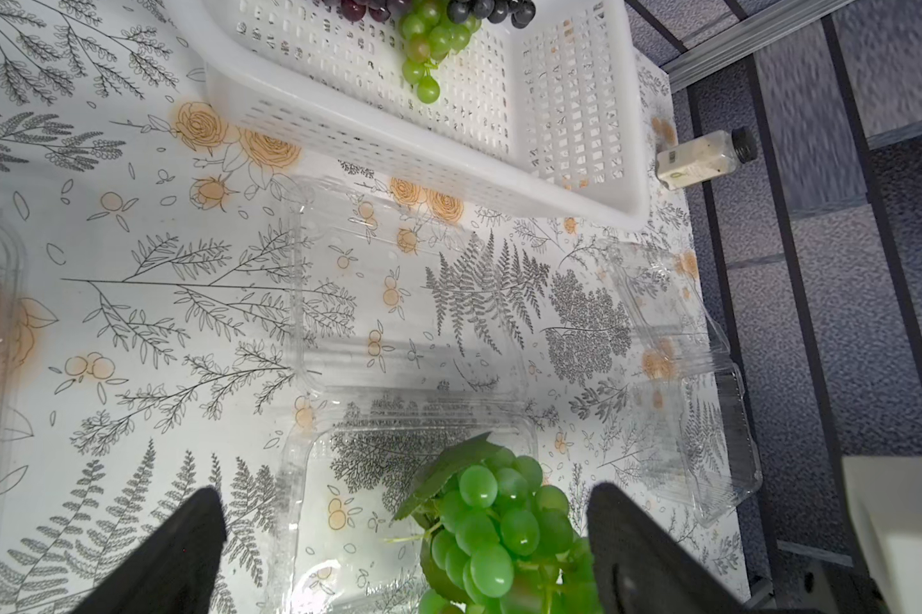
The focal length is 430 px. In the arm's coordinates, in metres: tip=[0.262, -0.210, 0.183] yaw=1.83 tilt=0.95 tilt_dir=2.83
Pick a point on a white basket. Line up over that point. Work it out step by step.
White basket: pixel (536, 103)
Spot straight below the gripper: (208, 442)
Error right in the picture ~ 0.258 m
Error up in the picture ~ 0.272 m
Picture right, in the arm's axes = (cos(yaw), sin(yaw)) = (cos(1.83), sin(1.83)) = (-0.256, 0.967)
Picture up, in the arm's axes = (-sin(yaw), cos(yaw)) = (-0.967, -0.256)
Move = error right * picture right + error up * picture up = 0.258 * (-0.256, 0.967) + 0.272 * (-0.967, -0.256) = (-0.329, 0.180) m
Goal = tip + move = (0.262, -0.210) + (-0.329, 0.180) = (-0.067, -0.030) m
Distance to move = sqrt((-0.329)**2 + 0.180**2) = 0.375 m
Lined up before moving (within 0.02 m)? 0.375 >= 0.02, so no
